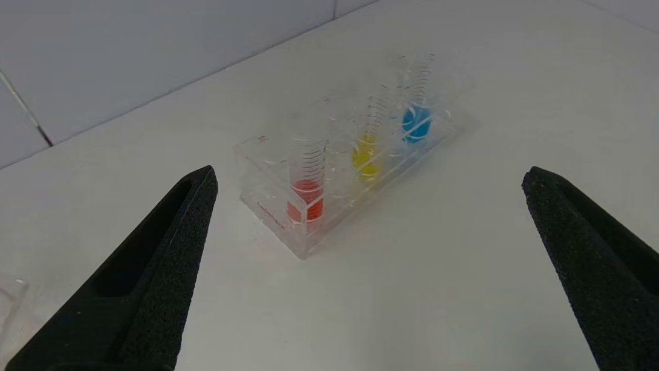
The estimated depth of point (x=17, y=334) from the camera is 28.2 centimetres.
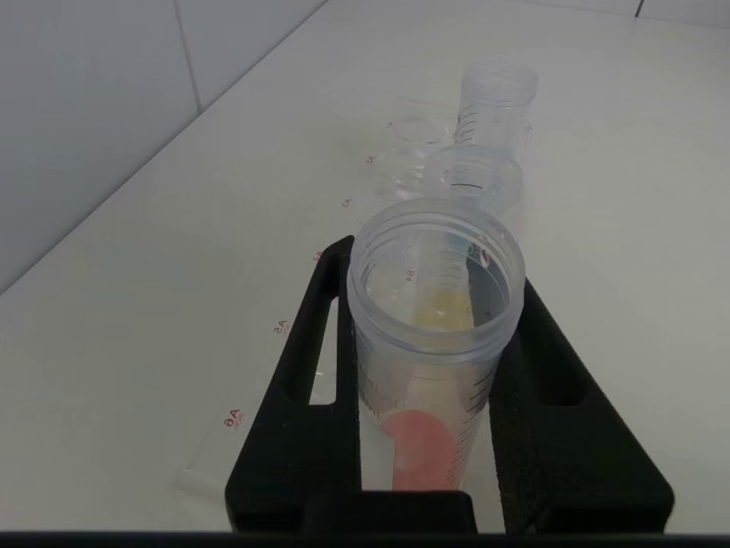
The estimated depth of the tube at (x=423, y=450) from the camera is 11.0 centimetres.
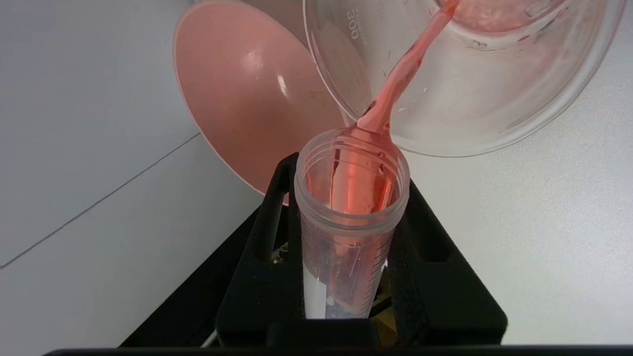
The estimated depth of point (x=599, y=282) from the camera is 22.4 centimetres.
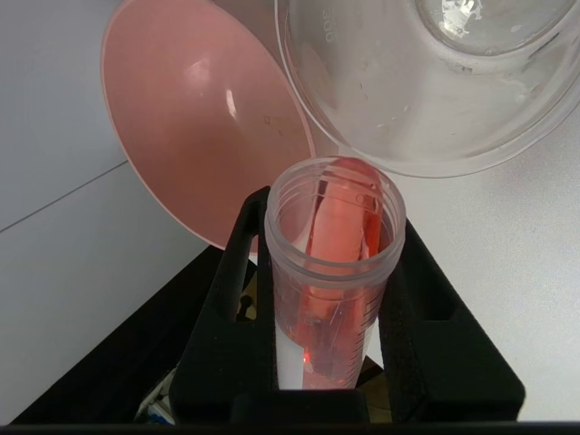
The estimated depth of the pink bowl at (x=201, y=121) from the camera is 27.5 centimetres.
